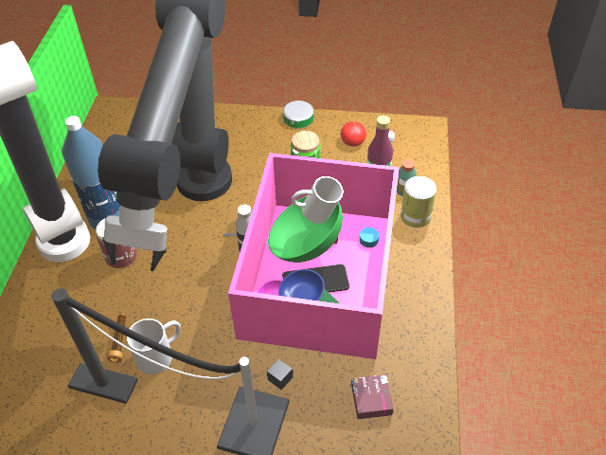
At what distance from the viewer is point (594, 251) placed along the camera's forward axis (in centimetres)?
251.1

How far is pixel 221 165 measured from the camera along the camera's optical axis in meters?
1.683

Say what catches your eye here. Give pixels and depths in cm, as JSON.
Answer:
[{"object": "bottle", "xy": [85, 172], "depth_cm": 151.5}, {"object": "can", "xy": [298, 114], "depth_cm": 188.2}]

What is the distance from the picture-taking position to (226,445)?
129.6 cm

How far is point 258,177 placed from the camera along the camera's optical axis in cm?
177.5

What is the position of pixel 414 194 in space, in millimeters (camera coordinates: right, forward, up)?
(256, 1578, 75)

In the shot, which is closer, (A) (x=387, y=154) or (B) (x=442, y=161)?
(A) (x=387, y=154)

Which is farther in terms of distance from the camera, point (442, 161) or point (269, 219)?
point (442, 161)

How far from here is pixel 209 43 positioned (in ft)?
4.939

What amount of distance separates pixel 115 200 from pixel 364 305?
63.7 cm

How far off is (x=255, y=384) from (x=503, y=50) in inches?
98.13

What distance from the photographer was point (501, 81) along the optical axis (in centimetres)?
316.5

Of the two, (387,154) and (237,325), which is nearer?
(237,325)

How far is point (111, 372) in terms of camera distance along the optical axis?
139.9cm

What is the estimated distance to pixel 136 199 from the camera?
4.228 ft

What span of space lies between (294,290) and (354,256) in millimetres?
207

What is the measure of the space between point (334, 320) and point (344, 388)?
0.491 feet

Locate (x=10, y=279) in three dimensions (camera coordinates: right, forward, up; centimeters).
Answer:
(-67.1, 157.4, -11.9)
